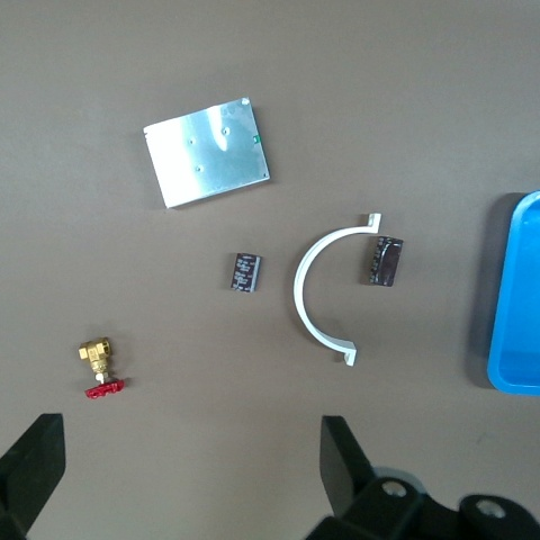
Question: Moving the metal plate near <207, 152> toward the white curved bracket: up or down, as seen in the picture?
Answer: Down.

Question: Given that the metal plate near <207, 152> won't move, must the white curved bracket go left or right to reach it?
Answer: Left.

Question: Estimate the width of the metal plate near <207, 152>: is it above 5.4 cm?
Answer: Yes.

